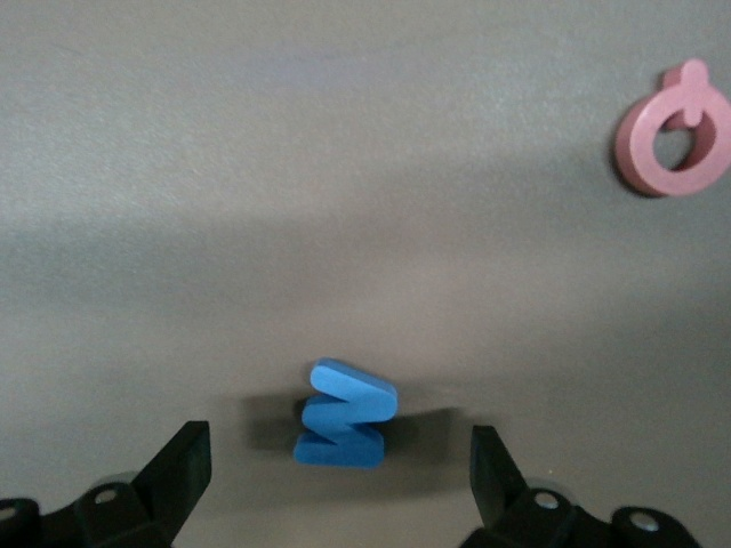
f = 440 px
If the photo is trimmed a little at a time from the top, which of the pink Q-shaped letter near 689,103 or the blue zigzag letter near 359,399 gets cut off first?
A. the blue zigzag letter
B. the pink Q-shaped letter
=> B
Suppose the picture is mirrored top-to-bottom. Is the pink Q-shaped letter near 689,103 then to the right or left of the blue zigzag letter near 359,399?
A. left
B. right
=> B
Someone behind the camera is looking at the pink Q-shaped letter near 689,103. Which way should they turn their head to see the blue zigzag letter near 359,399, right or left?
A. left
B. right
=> A
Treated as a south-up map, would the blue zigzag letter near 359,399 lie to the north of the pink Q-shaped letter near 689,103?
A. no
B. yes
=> B
